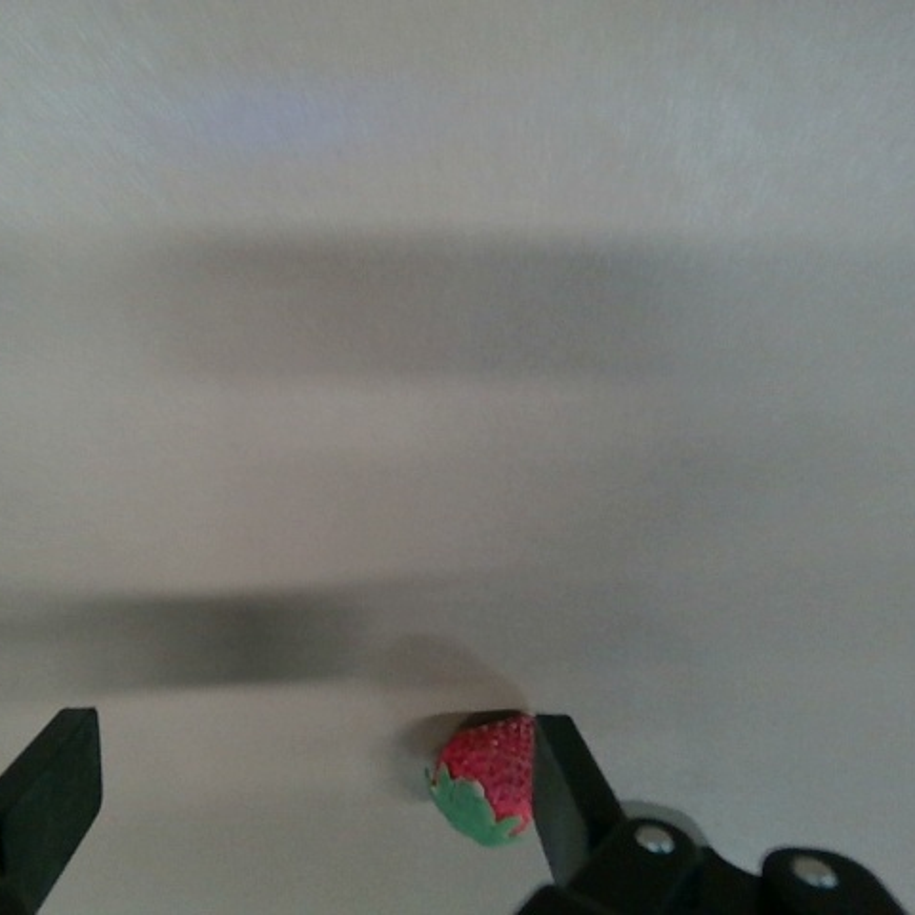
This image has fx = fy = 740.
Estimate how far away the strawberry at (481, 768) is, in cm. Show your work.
Real span ≈ 3.1 cm
Edges: (481, 725), (481, 843)
Span in pixels = 843 - 725 = 118 px
Depth = focal length · real span / span in pixels = 740 · 3.1 / 118 = 19.4 cm
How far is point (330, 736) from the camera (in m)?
0.213
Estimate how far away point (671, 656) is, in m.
0.219
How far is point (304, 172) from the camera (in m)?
0.160
